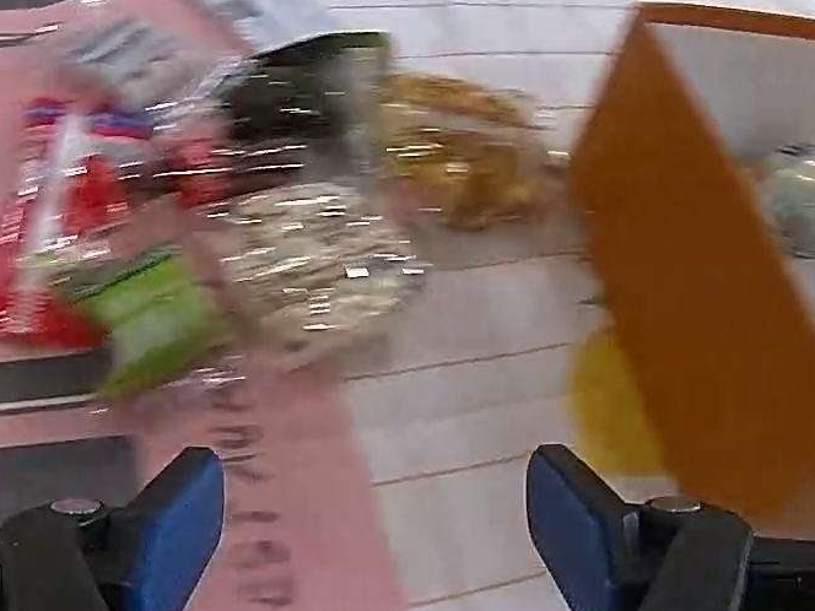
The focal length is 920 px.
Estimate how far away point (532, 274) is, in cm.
41.7
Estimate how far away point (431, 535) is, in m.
0.327
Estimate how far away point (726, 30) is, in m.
0.390
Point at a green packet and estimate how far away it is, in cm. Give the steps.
Location: (161, 323)
Endpoints: (118, 270), (172, 377)
Span in pixels = sqrt((172 - 118)^2 + (377 - 270)^2) = 120 px
Physical span ≈ 4.5 cm
Depth = focal length * physical span / span in pixels = 920 * 4.5 / 120 = 34.5 cm
